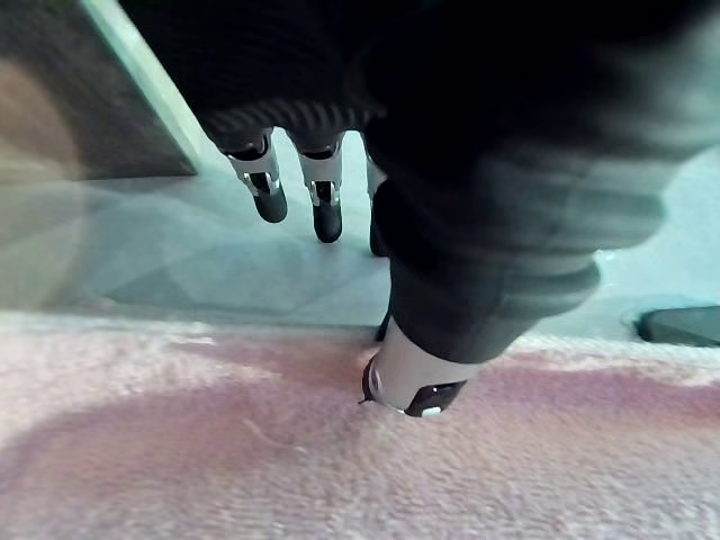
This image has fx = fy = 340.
the surface at (x=479, y=241) depth estimate = 0.042 m
the surface at (x=194, y=105) depth = 0.105 m
the surface at (x=438, y=334) → the surface at (x=187, y=19) length = 0.099 m
real distance the surface at (x=487, y=349) to the surface at (x=479, y=241) = 0.055 m
range to the surface at (x=487, y=349) = 0.089 m
range the surface at (x=325, y=87) to the surface at (x=263, y=81) = 0.019 m
